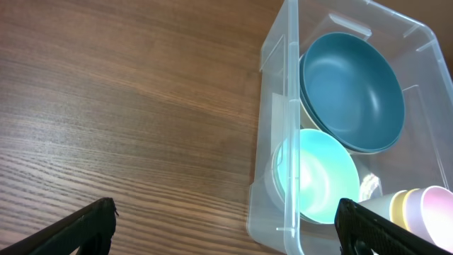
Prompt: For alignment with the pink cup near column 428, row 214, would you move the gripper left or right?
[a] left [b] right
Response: [b]

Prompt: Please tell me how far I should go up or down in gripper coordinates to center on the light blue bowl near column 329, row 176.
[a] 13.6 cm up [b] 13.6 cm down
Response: [b]

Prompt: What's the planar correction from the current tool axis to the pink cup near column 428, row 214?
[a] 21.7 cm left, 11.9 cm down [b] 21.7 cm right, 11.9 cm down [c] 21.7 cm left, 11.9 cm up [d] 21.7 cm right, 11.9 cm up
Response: [b]

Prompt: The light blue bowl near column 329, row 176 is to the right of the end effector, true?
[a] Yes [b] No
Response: [a]

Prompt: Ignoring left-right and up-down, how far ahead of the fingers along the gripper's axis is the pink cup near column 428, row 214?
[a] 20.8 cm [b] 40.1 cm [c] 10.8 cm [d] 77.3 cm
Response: [c]

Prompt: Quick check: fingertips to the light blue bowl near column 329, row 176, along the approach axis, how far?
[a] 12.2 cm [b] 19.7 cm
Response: [b]

